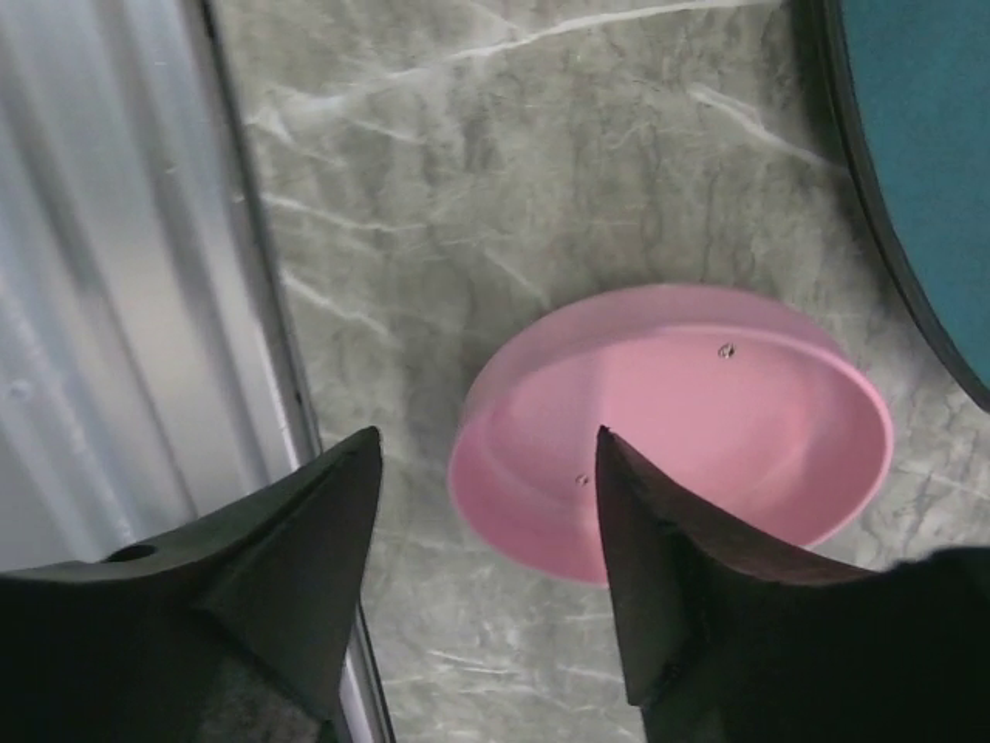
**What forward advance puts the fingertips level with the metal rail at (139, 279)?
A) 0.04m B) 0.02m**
A

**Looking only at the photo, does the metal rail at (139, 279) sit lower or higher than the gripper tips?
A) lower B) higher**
B

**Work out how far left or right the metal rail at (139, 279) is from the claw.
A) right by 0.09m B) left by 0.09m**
B

